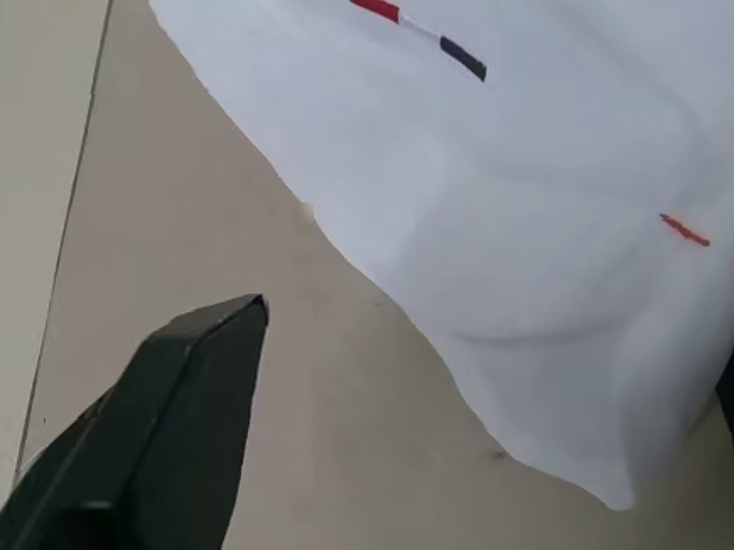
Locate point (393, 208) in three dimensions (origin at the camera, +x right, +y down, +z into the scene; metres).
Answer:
(0.005, -0.011, 0.114)

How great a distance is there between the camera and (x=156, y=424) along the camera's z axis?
6.5 cm

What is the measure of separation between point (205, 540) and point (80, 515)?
2.0 cm

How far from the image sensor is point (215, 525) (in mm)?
80

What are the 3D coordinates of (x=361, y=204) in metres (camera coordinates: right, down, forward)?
(-0.001, -0.013, 0.120)

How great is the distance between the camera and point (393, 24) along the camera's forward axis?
0.116m

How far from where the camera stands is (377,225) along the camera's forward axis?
0.117 meters

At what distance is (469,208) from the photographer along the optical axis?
10.1 centimetres

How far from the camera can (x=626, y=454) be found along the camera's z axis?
8.2cm

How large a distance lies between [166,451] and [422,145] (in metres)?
0.065

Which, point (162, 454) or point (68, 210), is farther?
point (68, 210)

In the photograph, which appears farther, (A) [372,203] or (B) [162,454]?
(A) [372,203]

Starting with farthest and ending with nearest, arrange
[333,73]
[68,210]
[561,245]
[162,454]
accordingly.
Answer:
[68,210] → [333,73] → [561,245] → [162,454]

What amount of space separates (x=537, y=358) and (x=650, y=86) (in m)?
0.039

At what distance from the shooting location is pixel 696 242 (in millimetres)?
78

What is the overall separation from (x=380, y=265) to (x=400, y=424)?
0.027 metres

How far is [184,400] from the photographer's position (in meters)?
0.070

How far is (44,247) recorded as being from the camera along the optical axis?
0.633 feet

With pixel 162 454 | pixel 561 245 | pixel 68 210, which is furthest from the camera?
pixel 68 210

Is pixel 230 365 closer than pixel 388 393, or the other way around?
pixel 230 365

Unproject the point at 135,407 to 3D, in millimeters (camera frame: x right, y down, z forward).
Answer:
(-23, 13, 67)
